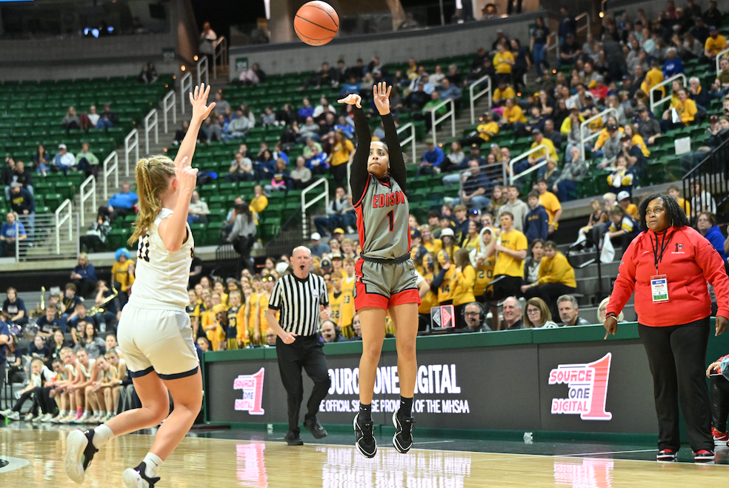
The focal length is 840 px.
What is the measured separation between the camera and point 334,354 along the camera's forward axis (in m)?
10.4

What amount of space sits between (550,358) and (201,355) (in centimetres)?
590

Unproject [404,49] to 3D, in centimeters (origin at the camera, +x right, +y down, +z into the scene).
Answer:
(128, -615, 2665)

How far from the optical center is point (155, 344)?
14.1ft

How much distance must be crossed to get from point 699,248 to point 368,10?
23.2 metres

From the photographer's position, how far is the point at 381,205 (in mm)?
5855

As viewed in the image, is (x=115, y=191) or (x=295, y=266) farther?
(x=115, y=191)

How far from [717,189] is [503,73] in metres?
10.0

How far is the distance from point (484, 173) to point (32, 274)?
476 inches

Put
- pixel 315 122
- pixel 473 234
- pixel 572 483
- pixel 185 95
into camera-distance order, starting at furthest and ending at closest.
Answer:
pixel 185 95, pixel 315 122, pixel 473 234, pixel 572 483

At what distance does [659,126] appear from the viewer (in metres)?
14.5

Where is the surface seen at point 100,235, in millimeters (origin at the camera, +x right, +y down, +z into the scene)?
(-6423, -216, 20542)

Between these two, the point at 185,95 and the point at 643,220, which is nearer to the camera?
the point at 643,220

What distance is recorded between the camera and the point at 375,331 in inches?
227

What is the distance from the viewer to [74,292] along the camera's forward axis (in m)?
18.3

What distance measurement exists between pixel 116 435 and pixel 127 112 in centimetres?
2329

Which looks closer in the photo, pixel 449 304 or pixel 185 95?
pixel 449 304

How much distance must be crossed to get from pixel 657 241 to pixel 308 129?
1615cm

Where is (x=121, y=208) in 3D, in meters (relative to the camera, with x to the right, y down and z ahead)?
(-6.01, -0.88, 20.92)

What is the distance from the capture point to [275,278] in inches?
563

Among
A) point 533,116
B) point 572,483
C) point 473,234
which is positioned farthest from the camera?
point 533,116

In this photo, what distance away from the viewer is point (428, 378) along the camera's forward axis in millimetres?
9384

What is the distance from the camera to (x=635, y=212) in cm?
1180
